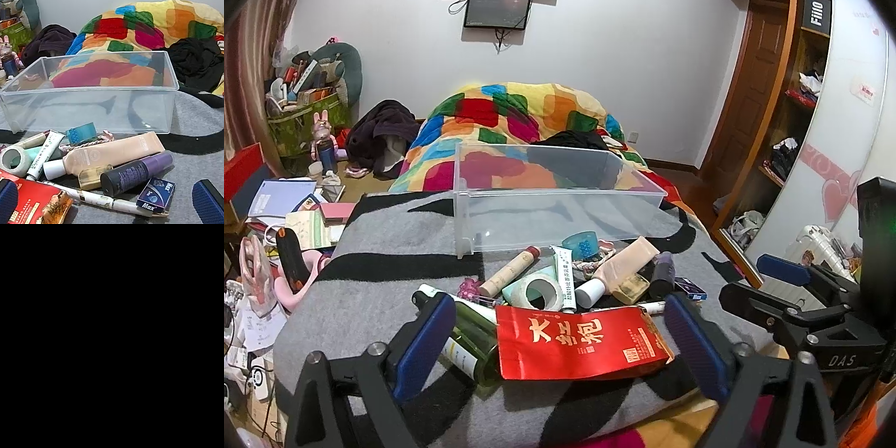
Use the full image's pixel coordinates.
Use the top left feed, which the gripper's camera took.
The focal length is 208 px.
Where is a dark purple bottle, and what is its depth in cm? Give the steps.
Location: (135, 171)
Opposite edges: (131, 161), (142, 184)
Size in the image = sqrt((142 - 131)^2 + (184 - 161)^2) = 25 px
Physical size: about 2.5 cm
Distance from the camera = focal length * physical size / size in the image = 208 * 2.5 / 25 = 20.8 cm
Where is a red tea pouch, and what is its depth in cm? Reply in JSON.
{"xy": [27, 203], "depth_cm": 17.3}
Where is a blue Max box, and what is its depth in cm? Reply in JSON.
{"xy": [156, 193], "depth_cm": 18.8}
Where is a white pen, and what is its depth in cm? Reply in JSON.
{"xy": [108, 199], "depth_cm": 19.2}
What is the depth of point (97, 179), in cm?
21.6
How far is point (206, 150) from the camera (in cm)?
24.4
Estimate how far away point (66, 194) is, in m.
0.19
